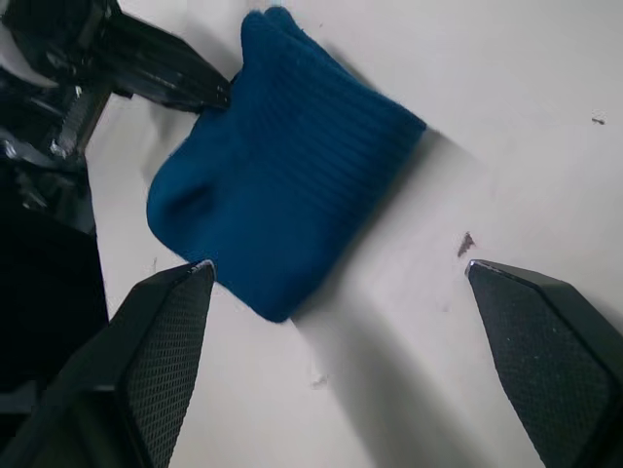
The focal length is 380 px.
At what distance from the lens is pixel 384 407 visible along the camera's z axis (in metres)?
0.108

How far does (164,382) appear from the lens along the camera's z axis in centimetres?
6.9

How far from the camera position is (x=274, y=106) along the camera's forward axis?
144 mm

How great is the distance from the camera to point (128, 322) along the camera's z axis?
65mm

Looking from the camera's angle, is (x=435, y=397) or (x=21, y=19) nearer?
(x=435, y=397)

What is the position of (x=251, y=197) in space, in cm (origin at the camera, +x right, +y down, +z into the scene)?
(-2.3, -1.3, 14.8)

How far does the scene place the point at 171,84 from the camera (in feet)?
0.572

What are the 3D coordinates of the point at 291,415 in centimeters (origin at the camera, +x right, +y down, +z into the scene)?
(-0.6, 6.1, 12.5)

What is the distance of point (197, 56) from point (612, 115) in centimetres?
16.3

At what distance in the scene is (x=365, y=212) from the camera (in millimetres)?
125

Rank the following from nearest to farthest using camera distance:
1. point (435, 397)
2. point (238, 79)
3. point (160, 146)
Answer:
point (435, 397) → point (238, 79) → point (160, 146)

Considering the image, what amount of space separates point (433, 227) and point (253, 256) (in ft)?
0.208

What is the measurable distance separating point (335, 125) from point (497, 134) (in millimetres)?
50

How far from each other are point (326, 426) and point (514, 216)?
3.27 inches

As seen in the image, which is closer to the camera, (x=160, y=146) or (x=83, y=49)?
(x=83, y=49)

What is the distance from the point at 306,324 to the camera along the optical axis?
0.132 meters

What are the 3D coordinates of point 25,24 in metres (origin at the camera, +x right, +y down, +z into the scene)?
(-0.118, -0.086, 0.157)

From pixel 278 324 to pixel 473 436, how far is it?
7.2 cm

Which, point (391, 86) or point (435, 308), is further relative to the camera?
point (391, 86)

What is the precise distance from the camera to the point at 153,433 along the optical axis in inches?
2.51

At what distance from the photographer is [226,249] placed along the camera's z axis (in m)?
0.147

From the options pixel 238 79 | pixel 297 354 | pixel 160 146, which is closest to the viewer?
pixel 297 354

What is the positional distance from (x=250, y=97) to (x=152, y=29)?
0.217 ft
